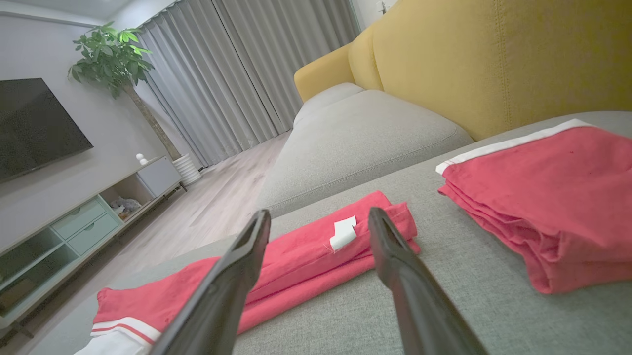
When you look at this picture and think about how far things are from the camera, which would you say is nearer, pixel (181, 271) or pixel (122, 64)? pixel (181, 271)
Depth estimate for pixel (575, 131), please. 8.4 inches
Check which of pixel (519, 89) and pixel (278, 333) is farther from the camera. pixel (519, 89)
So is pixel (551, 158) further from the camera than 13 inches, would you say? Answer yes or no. no
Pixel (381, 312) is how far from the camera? 7.3 inches
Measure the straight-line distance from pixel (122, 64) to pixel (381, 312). 140.9 inches
